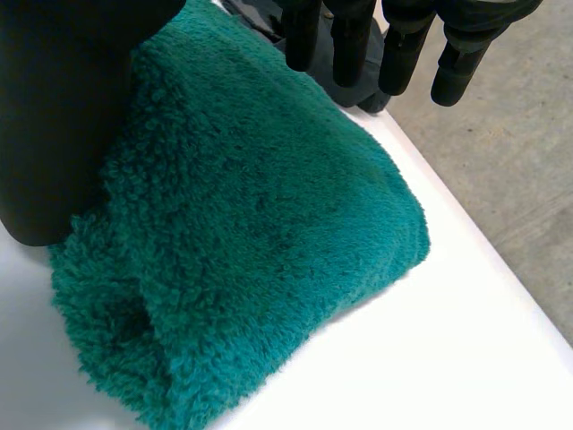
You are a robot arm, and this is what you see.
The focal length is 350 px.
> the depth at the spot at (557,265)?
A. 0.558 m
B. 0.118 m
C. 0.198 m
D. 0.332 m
A
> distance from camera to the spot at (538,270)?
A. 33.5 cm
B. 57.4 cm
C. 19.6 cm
B
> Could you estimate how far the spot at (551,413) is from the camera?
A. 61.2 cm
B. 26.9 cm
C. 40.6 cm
B
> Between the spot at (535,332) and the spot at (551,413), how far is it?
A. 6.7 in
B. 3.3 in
A
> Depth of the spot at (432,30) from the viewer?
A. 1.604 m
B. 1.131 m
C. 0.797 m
C
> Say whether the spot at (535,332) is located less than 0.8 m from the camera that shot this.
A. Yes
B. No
A
